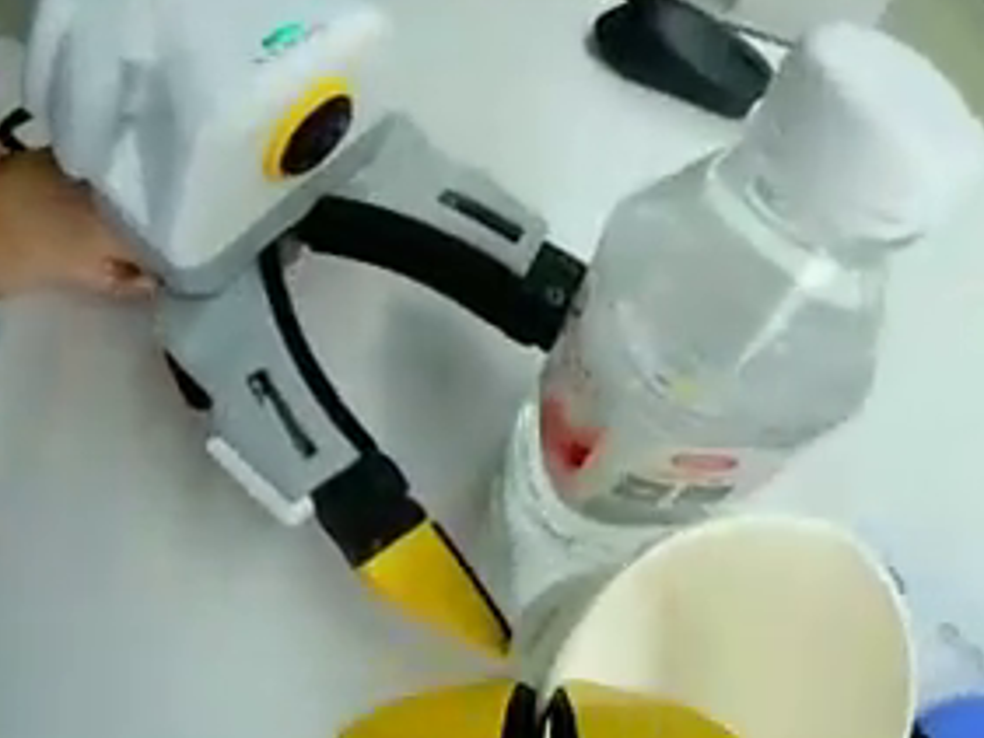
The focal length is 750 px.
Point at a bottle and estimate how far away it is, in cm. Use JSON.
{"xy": [719, 344], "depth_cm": 12.3}
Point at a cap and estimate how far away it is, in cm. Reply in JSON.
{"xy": [859, 141], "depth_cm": 9.2}
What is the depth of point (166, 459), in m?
0.218
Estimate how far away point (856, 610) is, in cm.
12.4
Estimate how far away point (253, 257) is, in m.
0.171
